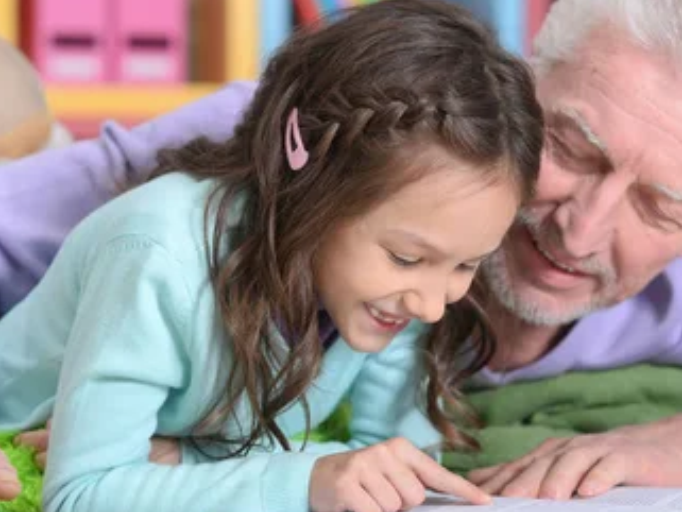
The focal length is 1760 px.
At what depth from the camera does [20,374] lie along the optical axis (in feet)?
4.84

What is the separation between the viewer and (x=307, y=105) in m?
1.31

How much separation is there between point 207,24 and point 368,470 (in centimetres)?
237

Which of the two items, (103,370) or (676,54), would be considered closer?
(103,370)

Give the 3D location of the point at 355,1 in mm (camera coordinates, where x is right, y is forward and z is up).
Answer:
(28, 3266, 473)

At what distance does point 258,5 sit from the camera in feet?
10.7

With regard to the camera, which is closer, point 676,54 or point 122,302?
point 122,302

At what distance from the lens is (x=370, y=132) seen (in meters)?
1.26

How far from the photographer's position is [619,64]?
156cm

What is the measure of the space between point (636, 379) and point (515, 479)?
1.24 feet

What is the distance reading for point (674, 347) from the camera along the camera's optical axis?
172 cm

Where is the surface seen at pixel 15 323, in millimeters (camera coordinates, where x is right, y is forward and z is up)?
(-273, 1484, -57)

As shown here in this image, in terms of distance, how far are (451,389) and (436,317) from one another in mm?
274

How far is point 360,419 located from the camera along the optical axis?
152cm

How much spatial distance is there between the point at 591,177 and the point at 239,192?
369 mm

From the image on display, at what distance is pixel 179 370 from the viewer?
50.6 inches

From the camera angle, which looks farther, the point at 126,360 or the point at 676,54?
the point at 676,54

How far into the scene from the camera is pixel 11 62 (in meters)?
1.87

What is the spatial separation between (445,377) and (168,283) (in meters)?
0.34

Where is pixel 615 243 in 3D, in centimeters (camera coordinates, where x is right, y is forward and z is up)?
(24, 156, 1)

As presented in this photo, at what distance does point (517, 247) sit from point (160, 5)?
1.75 metres
